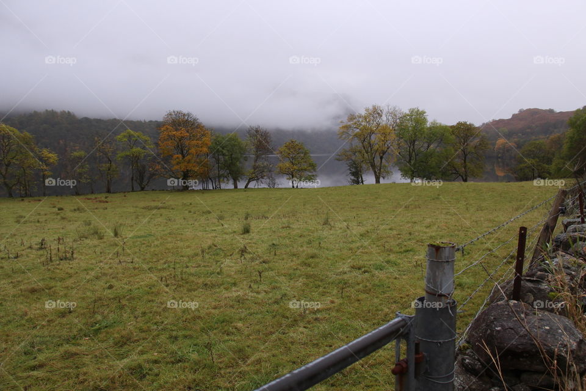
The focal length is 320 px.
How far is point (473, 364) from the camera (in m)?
3.584
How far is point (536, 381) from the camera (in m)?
3.148
